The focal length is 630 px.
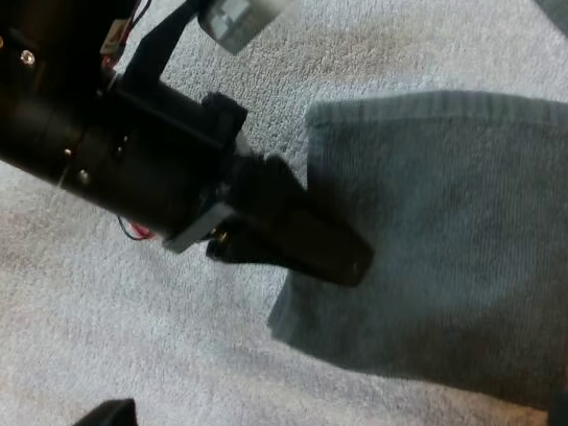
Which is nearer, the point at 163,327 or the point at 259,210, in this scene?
the point at 259,210

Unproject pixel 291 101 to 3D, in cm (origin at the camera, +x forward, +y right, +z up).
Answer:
(39.9, 0.5, 6.9)

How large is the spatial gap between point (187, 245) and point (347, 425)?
0.461 ft

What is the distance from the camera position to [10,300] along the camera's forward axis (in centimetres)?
44.7

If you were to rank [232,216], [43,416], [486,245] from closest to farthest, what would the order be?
[232,216], [486,245], [43,416]

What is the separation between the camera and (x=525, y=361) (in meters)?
0.311

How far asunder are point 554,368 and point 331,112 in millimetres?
186

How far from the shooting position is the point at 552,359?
1.006 feet

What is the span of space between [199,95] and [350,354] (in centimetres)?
19.7

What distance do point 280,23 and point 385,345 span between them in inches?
8.49

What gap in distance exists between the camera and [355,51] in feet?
1.279

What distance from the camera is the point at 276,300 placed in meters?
0.371

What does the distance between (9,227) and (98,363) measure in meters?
0.128

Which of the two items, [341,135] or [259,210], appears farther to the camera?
[341,135]

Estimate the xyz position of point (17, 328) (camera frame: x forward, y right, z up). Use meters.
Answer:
(0.439, -0.181, -0.078)

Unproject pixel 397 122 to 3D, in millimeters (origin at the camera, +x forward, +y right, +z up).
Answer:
(360, 64, 51)

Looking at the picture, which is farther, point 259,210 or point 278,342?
point 278,342

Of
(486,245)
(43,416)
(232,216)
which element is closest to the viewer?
(232,216)

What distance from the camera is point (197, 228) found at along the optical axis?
0.264 m

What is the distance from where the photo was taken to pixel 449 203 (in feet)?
1.103

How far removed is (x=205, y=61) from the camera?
431mm

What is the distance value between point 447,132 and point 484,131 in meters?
0.020

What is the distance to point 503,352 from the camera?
31.5 cm
